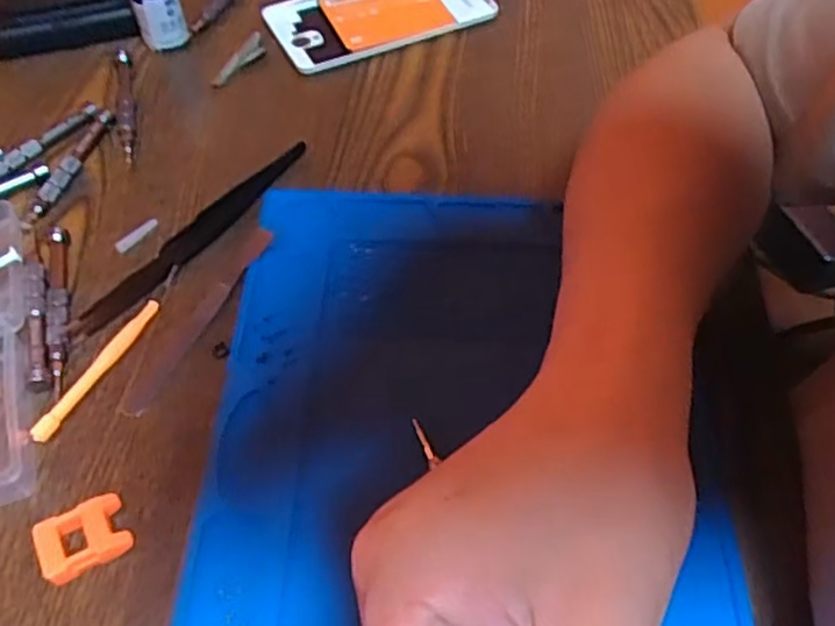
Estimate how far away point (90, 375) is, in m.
0.359
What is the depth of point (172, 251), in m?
0.403
